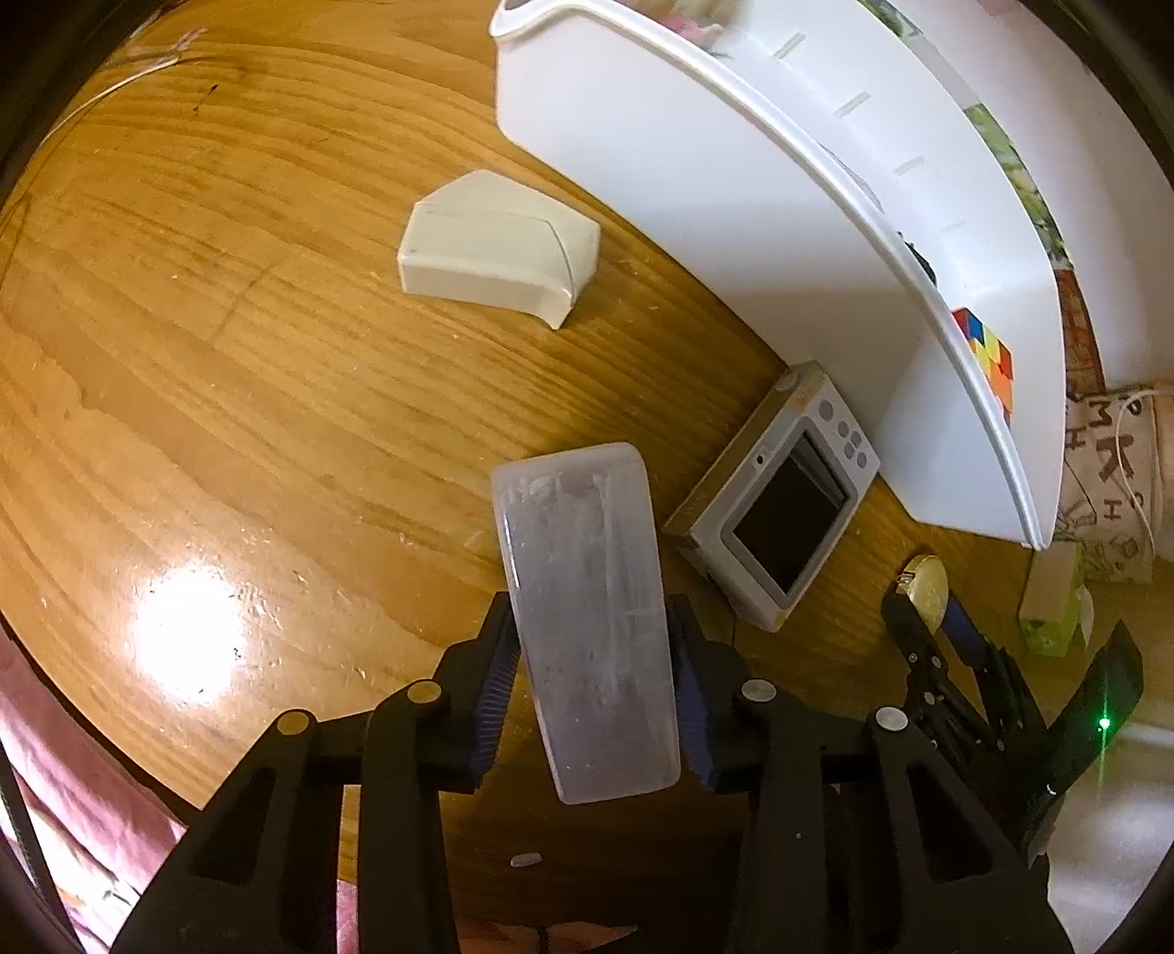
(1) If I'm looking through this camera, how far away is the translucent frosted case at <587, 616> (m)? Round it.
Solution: around 0.09 m
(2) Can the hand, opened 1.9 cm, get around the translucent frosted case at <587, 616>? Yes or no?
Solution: no
